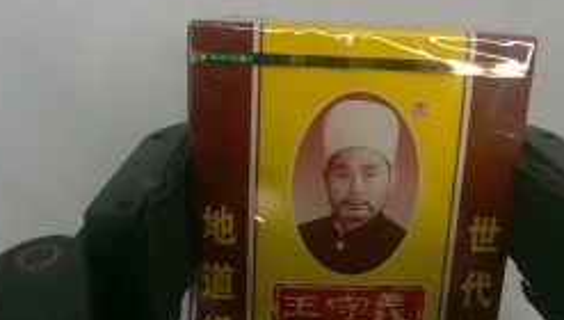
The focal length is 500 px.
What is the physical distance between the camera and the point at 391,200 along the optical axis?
0.276 feet

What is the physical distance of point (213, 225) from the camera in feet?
0.29

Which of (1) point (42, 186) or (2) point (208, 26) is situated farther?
(1) point (42, 186)

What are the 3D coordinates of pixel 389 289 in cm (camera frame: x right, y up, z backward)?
(1.9, -2.3, -8.8)

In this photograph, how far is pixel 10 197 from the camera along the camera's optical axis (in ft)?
0.47

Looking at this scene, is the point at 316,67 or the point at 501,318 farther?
the point at 501,318

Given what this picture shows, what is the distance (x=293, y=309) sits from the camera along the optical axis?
90 mm

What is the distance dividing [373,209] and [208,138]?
0.099 feet

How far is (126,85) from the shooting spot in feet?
0.47

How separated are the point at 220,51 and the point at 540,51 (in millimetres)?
101

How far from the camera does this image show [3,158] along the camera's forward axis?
14.4cm

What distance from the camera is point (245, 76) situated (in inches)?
3.15

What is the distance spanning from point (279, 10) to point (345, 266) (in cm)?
8.2

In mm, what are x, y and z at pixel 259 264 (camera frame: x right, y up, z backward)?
(-4, -18, -88)

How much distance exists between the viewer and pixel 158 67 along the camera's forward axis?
142 mm

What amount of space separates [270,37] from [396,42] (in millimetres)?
20

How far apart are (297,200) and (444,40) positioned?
35 mm

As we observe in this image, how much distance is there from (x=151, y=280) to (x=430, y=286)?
0.05 m

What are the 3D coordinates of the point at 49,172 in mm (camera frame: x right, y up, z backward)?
(-66, -3, -144)

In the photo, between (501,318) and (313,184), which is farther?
(501,318)

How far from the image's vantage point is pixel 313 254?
3.44 inches
